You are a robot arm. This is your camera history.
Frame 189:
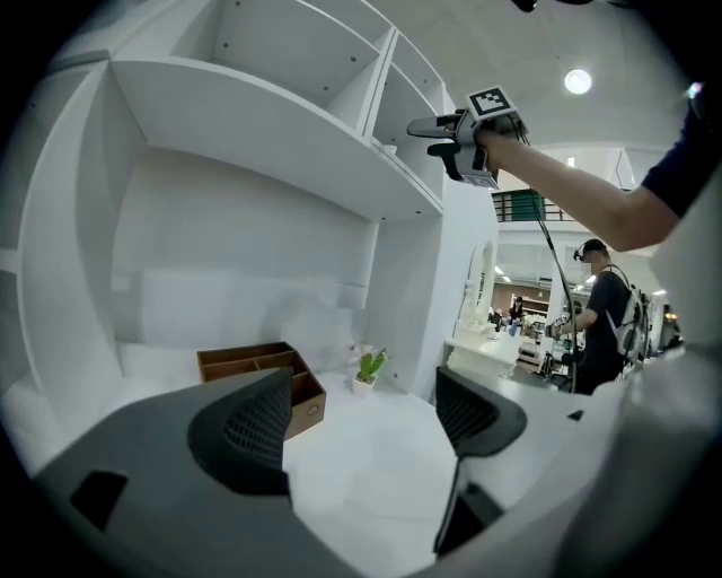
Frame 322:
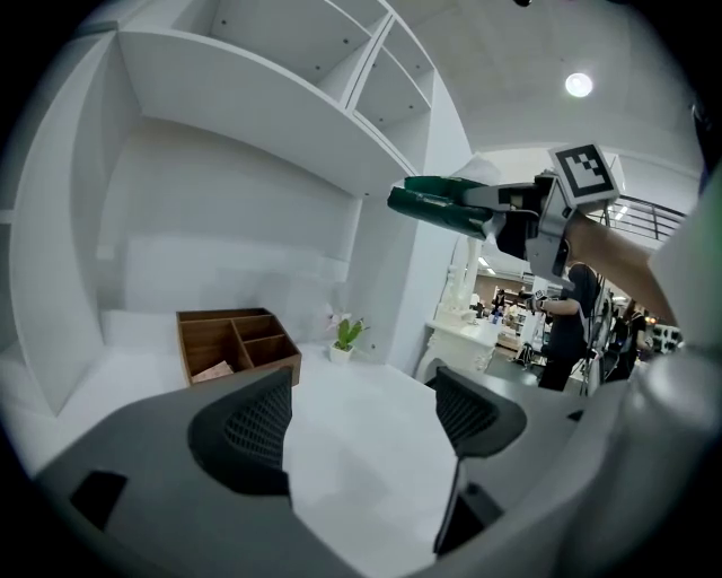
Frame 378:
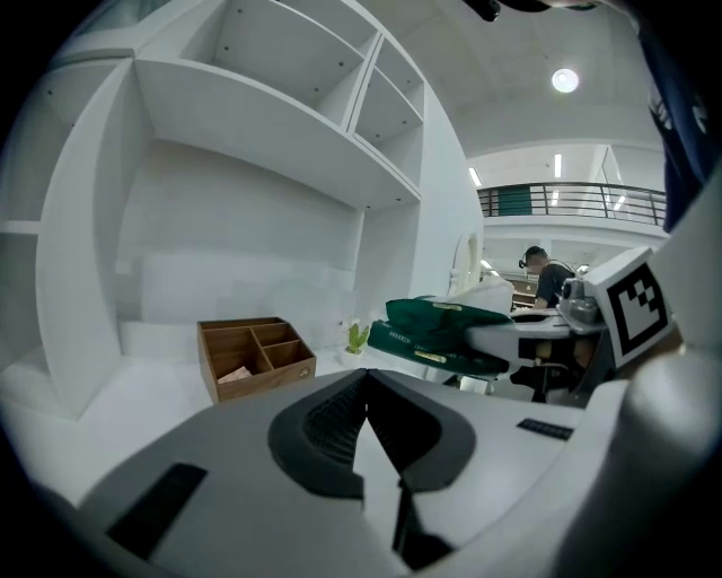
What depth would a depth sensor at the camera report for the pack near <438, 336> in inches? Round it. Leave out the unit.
7

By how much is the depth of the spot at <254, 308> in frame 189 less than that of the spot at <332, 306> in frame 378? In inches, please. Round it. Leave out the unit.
8

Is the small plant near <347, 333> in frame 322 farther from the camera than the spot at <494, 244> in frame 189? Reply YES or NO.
NO.

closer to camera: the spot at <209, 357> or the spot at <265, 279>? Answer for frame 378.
spot at <209, 357>

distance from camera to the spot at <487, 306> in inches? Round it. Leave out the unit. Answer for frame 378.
6

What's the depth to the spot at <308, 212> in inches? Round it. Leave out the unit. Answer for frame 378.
19

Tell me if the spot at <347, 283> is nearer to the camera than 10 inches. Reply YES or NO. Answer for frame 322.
NO.

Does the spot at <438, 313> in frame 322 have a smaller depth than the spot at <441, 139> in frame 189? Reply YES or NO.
NO.

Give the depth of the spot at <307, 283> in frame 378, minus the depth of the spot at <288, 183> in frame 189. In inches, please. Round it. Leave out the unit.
5

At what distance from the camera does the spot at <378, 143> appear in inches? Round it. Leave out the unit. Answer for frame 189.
9

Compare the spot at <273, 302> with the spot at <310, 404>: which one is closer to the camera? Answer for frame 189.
spot at <310, 404>

